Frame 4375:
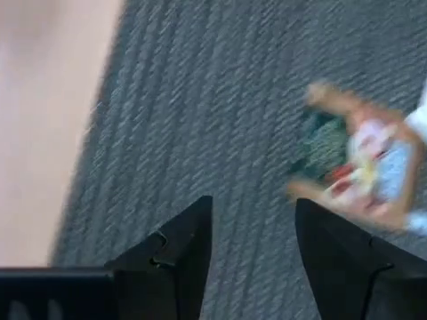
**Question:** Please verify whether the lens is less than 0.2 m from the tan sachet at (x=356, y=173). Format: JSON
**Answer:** {"result": true}

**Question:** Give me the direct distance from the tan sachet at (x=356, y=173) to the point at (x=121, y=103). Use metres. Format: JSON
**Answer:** {"result_m": 0.133}

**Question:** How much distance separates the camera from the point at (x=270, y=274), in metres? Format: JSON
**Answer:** {"result_m": 0.152}

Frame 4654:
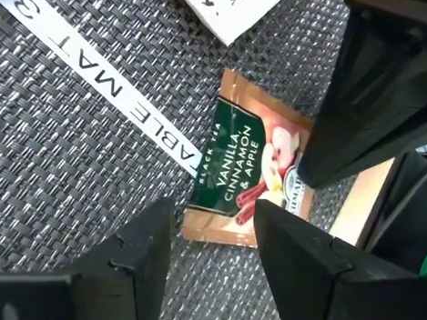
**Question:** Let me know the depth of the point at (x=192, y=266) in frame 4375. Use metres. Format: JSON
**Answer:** {"result_m": 0.069}

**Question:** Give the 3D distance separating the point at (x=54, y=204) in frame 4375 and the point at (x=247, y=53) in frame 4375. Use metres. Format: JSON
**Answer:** {"result_m": 0.125}

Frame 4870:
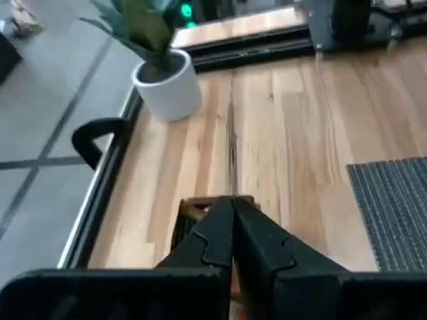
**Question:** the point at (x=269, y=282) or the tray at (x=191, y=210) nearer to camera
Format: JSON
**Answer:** {"result": "point at (x=269, y=282)"}

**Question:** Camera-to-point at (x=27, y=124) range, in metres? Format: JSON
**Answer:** {"result_m": 2.127}

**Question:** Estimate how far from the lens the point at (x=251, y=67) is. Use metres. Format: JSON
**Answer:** {"result_m": 0.497}

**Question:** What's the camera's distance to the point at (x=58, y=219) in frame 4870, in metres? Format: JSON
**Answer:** {"result_m": 1.467}

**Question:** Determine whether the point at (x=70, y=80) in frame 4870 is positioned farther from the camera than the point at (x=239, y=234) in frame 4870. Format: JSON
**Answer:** {"result": true}

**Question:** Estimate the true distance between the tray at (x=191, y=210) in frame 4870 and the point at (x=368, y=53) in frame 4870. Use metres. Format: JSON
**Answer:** {"result_m": 0.376}

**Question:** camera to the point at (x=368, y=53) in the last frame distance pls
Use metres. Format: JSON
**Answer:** {"result_m": 0.442}

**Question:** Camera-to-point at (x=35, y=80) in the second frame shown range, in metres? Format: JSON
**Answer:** {"result_m": 0.086}

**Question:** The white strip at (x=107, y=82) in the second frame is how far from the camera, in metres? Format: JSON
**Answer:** {"result_m": 0.098}

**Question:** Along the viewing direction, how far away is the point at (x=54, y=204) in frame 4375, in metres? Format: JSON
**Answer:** {"result_m": 0.145}

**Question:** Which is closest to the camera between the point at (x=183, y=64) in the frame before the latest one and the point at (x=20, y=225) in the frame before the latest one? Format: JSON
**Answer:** {"result": "point at (x=20, y=225) in the frame before the latest one"}

